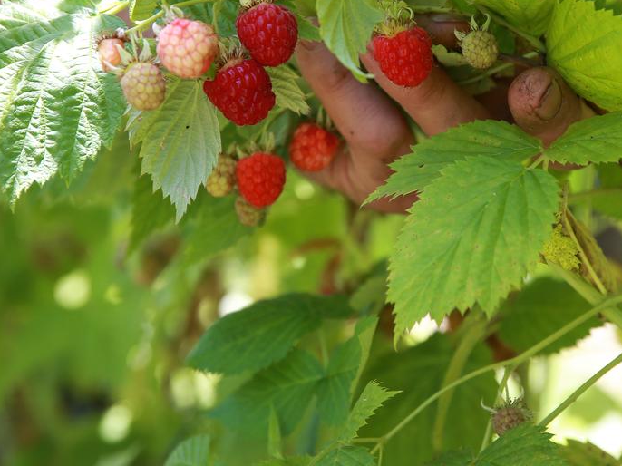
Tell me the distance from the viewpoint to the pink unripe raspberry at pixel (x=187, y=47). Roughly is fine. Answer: ~0.38 metres.
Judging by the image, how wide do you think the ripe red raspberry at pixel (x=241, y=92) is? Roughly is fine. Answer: ~0.02 metres.
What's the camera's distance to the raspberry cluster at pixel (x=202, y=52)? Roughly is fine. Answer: ~0.38 metres.
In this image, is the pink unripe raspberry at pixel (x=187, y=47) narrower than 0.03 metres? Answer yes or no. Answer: Yes.
